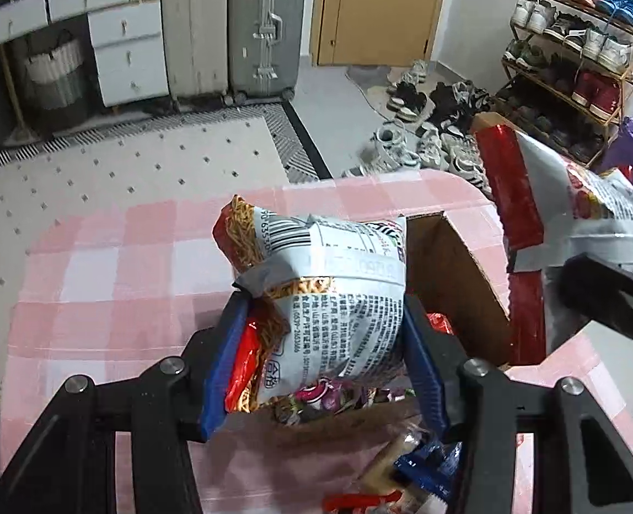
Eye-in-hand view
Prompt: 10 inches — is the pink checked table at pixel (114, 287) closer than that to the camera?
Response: no

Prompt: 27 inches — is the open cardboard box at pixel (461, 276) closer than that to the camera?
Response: yes

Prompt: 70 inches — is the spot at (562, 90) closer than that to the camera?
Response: yes

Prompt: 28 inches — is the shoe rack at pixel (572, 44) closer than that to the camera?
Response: no

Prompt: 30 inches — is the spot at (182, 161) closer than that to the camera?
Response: no

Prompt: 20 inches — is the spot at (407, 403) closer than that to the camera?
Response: yes

